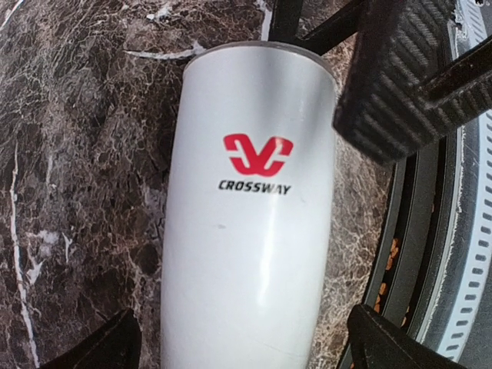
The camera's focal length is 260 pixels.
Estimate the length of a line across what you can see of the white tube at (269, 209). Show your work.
Actual size ~ 5.3 cm
Edge pixels: (168, 201), (330, 215)
Size in pixels = sqrt((330 - 168)**2 + (215 - 201)**2) = 163 px
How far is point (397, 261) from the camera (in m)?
0.142
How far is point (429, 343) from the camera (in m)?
0.134
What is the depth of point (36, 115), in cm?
13.5
